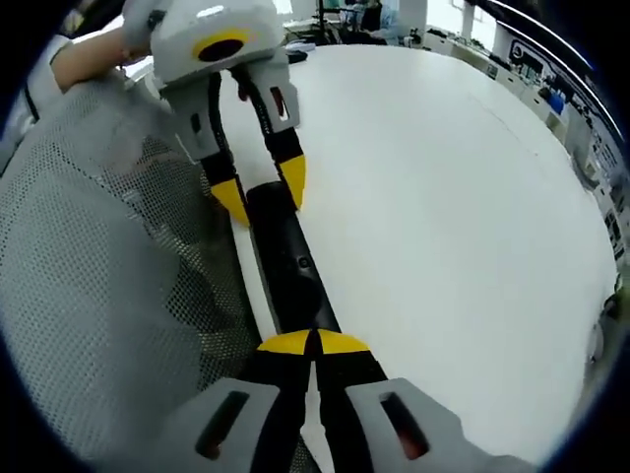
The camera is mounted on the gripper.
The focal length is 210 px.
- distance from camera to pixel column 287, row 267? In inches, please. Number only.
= 6.1
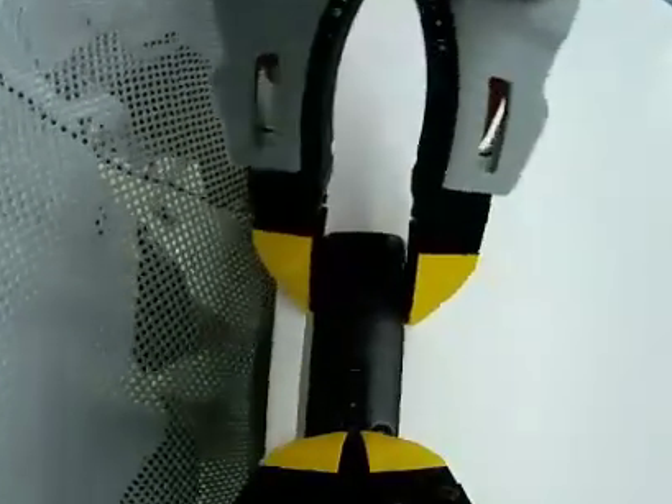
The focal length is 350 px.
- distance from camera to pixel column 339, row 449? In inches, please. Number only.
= 3.6
